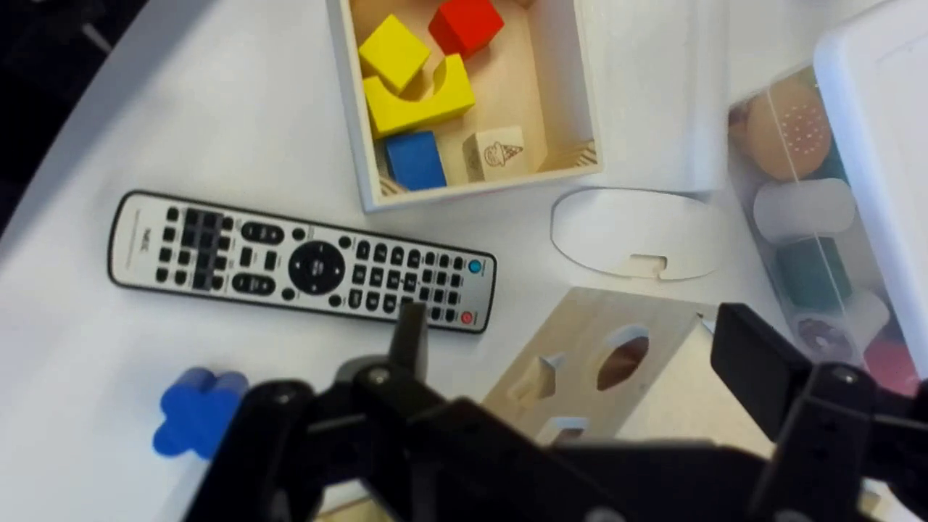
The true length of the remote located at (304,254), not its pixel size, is 20.5 cm.
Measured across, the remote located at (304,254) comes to 4.9 cm.
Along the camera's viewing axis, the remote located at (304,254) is 29.3 cm out.
